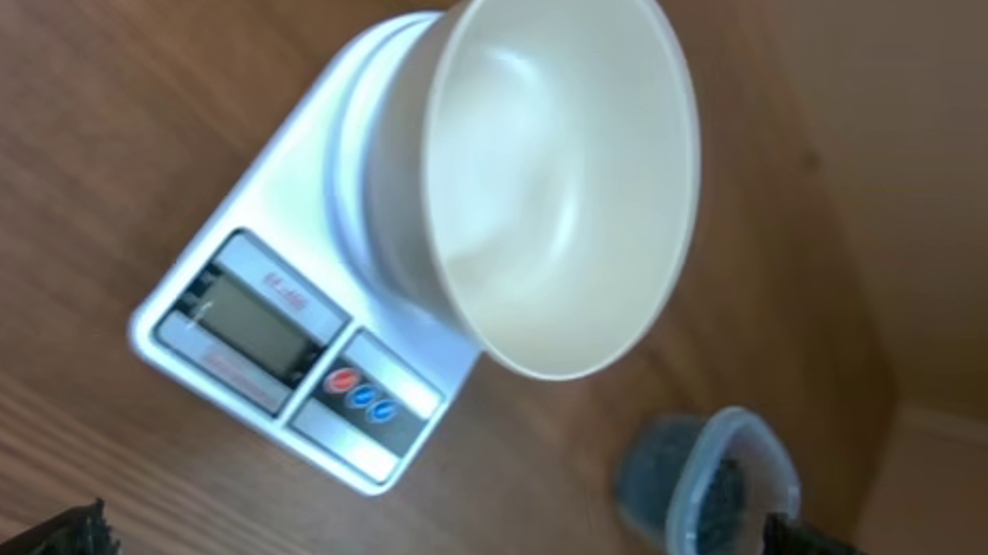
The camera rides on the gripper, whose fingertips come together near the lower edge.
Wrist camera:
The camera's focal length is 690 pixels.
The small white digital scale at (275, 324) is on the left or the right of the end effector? That's left.
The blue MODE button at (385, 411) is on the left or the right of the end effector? That's left.
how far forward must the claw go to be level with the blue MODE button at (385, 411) 8 in from the fingertips.
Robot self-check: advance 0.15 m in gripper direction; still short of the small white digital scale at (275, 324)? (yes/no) Yes.
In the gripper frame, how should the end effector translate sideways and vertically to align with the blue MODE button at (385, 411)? Shift 1 in left and 5 in down.
